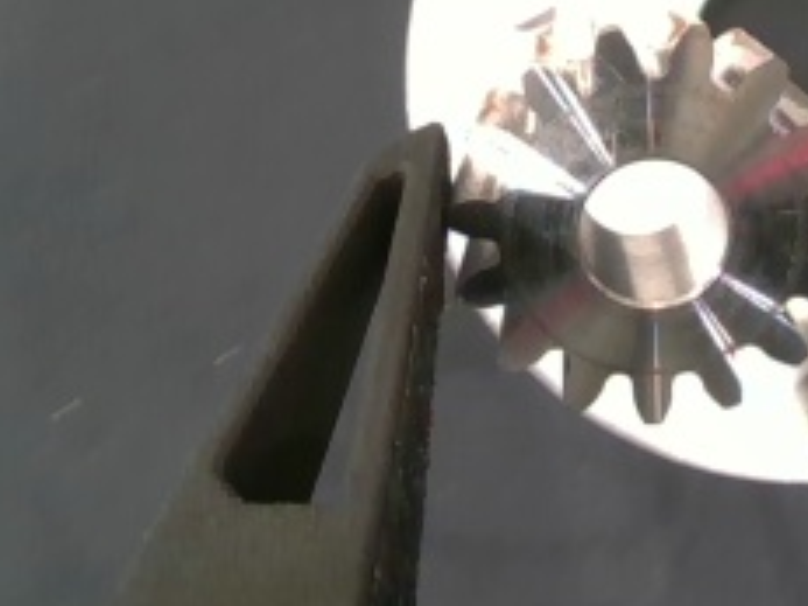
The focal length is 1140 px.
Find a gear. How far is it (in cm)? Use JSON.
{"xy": [655, 197], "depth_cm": 11.0}
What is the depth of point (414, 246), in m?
0.100
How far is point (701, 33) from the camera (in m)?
0.110
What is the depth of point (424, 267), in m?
0.100
